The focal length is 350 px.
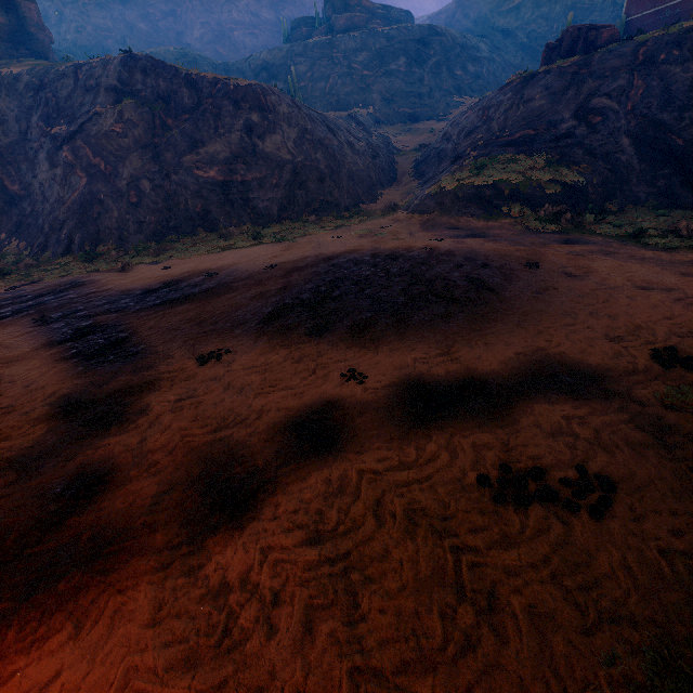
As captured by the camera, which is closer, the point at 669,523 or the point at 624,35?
the point at 669,523

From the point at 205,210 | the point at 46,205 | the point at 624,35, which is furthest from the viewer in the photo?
the point at 624,35

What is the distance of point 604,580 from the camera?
3219 mm

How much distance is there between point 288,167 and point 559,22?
59876 millimetres

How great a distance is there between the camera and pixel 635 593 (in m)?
3.12

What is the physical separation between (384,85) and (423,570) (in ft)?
196

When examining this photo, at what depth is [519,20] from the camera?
57.3 m

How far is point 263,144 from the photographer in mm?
24984

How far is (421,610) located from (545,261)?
11.7 meters

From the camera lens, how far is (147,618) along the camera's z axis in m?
3.39

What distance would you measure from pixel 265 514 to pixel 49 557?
2593 mm

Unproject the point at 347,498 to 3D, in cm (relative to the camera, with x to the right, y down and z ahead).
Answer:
(1, 182, 414)

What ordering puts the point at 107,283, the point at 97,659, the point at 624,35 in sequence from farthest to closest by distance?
the point at 624,35 > the point at 107,283 > the point at 97,659

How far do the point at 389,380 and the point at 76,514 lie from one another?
4989mm

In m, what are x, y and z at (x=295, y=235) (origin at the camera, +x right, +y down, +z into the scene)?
(-3.07, -6.62, 20.67)

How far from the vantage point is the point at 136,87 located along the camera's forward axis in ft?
89.5

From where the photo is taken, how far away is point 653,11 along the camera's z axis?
99.9ft

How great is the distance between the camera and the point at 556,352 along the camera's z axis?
6.71 m

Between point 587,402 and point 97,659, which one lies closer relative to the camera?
point 97,659

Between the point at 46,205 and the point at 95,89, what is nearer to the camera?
the point at 46,205

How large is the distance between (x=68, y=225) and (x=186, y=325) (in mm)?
19662

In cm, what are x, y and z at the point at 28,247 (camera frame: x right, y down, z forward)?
(-2128, -663, 2320)

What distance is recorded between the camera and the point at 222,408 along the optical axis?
6.28 meters
